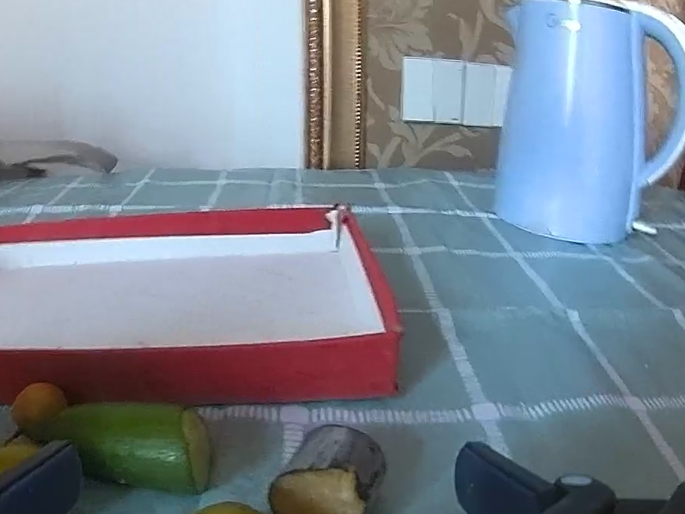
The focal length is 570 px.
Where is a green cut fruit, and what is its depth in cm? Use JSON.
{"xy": [151, 445], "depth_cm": 20.1}
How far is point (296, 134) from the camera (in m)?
0.845
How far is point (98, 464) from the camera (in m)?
0.208
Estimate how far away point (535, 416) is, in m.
0.250
